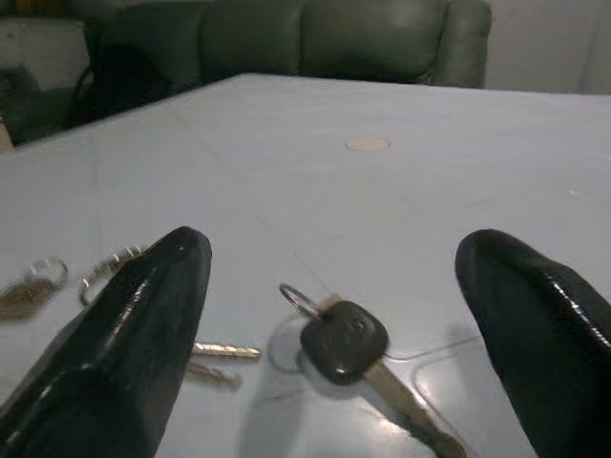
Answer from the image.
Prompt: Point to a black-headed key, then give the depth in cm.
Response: (345, 343), 15.9 centimetres

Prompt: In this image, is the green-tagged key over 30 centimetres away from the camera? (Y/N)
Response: not in frame

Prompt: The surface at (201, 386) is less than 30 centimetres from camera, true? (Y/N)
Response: Y

